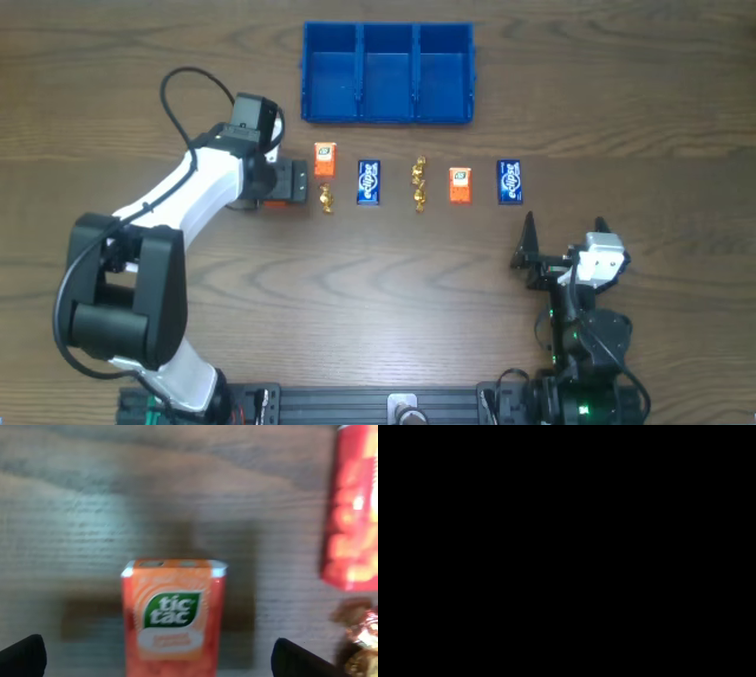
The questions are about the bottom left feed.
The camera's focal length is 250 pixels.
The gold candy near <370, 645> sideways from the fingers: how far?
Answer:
Right: 9 centimeters
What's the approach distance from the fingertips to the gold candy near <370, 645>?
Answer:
1 centimeter
